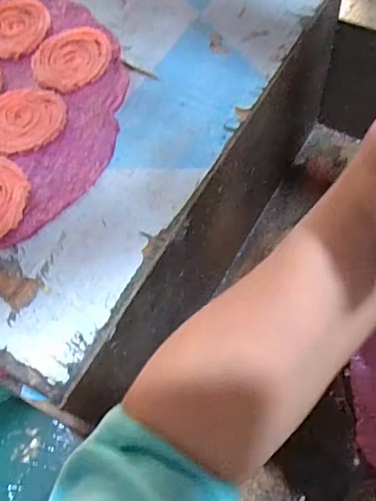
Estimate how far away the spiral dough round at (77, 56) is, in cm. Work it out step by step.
Endpoints: (31, 58), (112, 57)
Actual size ≈ 8.0 cm
Size in the image = √((112 - 31)² + (58 - 57)²) = 81 px
Focal length ≈ 480 px
Distance = focal length × actual size / size in the image = 480 × 8.0 / 81 = 47.4 cm
